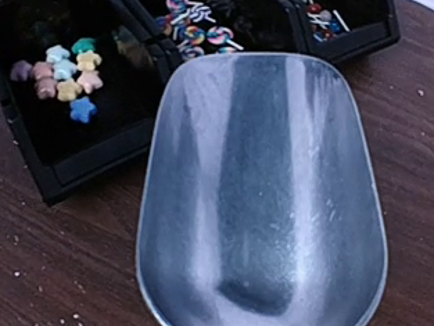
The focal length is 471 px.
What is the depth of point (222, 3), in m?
0.440
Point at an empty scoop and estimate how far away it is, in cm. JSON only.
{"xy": [258, 198], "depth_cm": 13.7}
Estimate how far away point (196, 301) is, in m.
0.110
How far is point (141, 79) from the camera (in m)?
0.372
